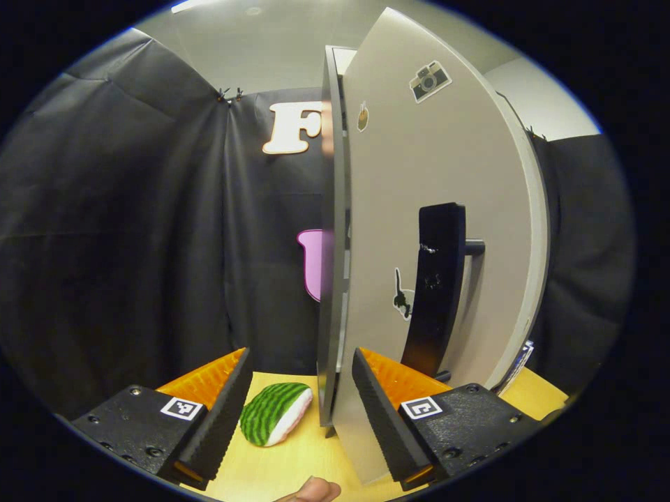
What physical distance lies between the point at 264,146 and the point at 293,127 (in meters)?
0.136

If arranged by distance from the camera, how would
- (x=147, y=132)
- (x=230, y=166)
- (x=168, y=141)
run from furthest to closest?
(x=230, y=166) → (x=168, y=141) → (x=147, y=132)

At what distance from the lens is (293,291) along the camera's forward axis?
0.795m

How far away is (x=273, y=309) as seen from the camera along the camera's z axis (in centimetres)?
79.8

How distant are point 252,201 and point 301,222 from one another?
0.649 ft

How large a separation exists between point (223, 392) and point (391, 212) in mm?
212

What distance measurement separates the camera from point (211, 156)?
25.84 inches

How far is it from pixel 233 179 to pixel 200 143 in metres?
0.207

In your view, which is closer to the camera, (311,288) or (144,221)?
(144,221)

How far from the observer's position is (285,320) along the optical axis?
0.806 meters

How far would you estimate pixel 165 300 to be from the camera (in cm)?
45.1

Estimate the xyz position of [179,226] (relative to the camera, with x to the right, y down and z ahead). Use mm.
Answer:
(-443, -81, 522)

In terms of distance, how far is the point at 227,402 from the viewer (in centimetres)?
6.7

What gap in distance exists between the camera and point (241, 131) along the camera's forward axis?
72.0cm

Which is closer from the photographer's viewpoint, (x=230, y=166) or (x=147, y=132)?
(x=147, y=132)

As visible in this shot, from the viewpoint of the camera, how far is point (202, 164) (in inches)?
24.25

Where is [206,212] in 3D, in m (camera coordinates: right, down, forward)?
(-0.427, -0.152, 0.652)

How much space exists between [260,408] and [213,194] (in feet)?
2.562

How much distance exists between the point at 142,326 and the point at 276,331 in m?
0.536

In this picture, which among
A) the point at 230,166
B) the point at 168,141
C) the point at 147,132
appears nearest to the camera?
the point at 147,132

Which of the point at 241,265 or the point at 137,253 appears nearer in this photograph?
the point at 137,253

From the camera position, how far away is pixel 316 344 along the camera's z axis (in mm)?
828

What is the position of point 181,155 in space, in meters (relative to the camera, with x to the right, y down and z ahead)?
(-0.436, -0.326, 0.483)
